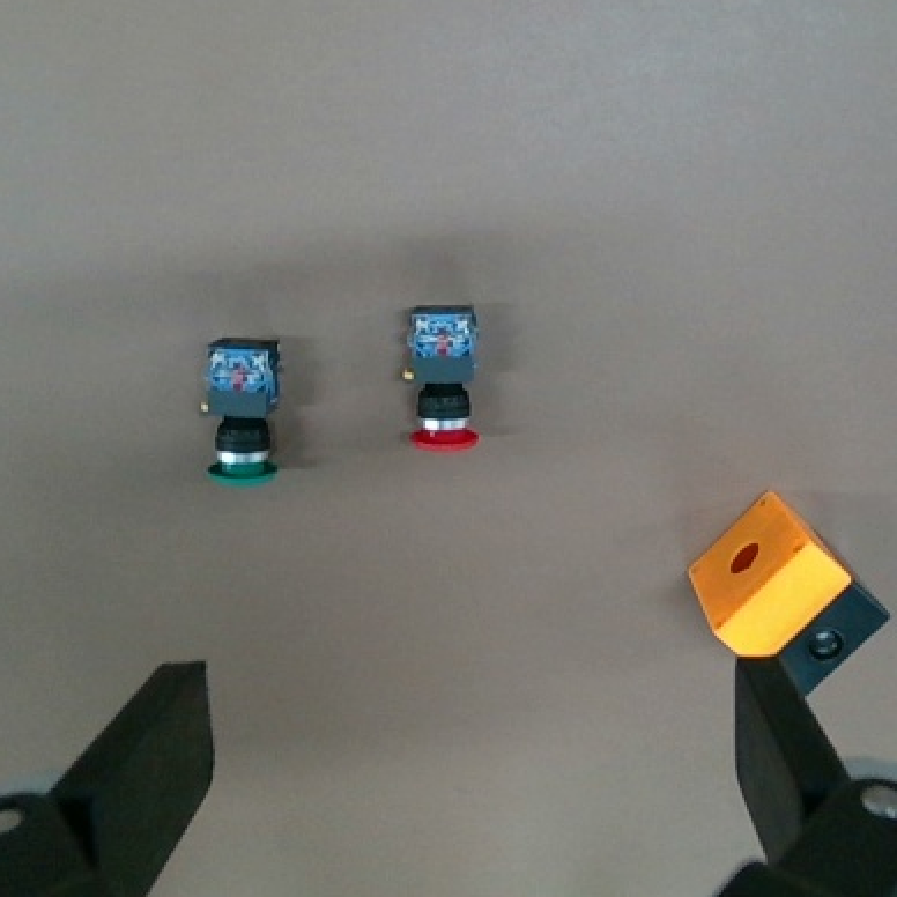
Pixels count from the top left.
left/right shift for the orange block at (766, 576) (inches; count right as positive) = 5.4
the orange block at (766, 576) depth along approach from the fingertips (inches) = 11.7
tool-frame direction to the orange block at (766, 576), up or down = down
